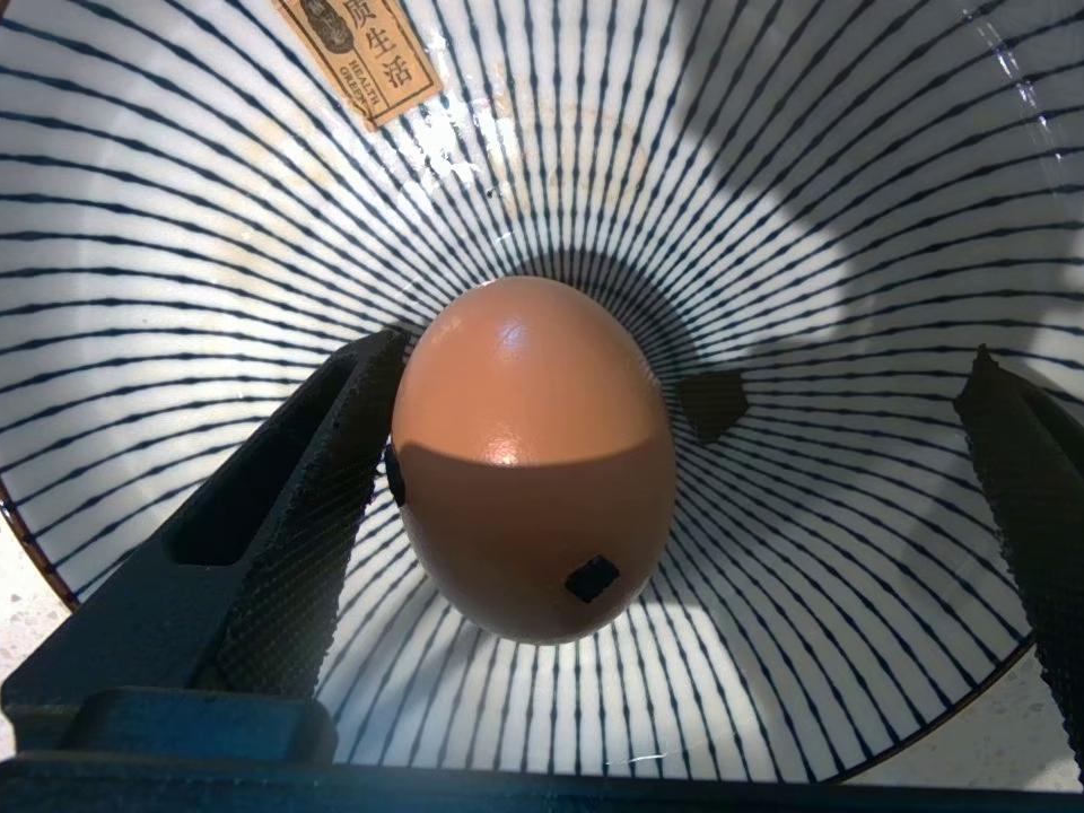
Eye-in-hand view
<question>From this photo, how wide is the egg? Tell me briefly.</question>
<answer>38 millimeters</answer>
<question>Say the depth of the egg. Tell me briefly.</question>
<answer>About 94 millimeters from the camera.</answer>
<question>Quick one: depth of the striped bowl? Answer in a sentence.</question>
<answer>The striped bowl sits about 117 millimeters away.</answer>
